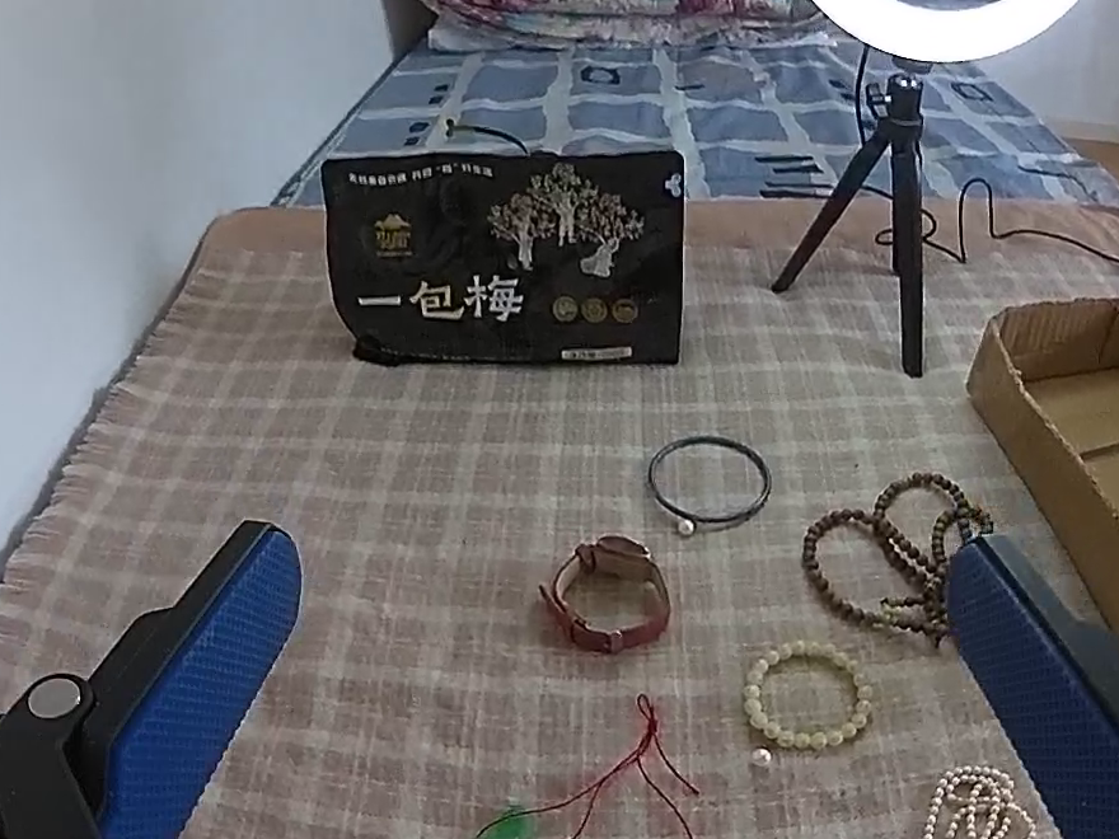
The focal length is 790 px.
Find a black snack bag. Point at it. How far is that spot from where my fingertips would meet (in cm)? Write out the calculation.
Where the fingertips would meet: pixel (612, 516), depth ≈ 13.1 cm
Black snack bag: pixel (502, 257), depth ≈ 50.6 cm
Forward = object depth - fingertip depth = 50.6 - 13.1 = 37.5 cm
Right of the fingertips ≈ -7.2 cm
Down from the fingertips ≈ -7.0 cm
Straight-line distance = √(forward² + right² + down²) = √(37.5² + (-7.2)² + (-7.0)²) = 38.8 cm
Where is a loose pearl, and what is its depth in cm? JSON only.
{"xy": [759, 760], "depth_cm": 29.6}
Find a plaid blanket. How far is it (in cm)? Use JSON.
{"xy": [384, 426], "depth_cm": 48.1}
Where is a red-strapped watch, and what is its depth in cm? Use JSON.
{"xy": [607, 595], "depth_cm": 38.1}
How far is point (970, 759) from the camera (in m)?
0.288
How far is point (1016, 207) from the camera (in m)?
0.729
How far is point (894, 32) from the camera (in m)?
0.438
